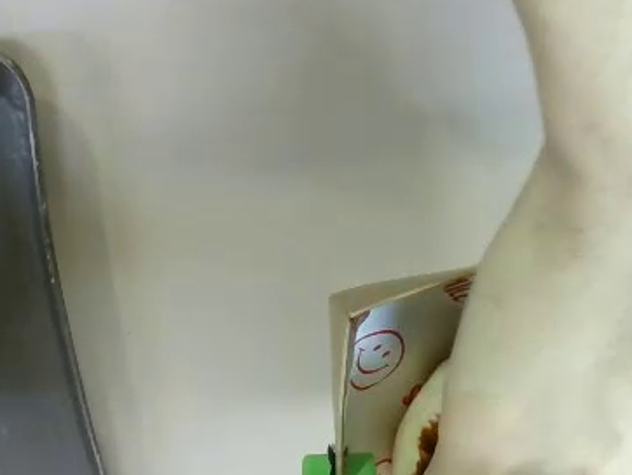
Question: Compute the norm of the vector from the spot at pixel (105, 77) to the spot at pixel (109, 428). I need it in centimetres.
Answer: 18.8

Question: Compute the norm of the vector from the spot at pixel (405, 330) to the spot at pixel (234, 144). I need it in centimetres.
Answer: 17.5

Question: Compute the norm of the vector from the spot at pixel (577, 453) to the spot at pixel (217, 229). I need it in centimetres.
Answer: 20.8

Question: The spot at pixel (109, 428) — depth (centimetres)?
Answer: 33.0

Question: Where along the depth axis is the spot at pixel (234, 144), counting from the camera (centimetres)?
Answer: 29.0

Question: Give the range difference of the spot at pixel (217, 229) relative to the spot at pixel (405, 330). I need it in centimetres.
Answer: 16.4

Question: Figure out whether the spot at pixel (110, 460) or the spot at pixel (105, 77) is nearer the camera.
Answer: spot at pixel (105, 77)

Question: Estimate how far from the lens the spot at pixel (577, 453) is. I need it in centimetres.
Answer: 13.2

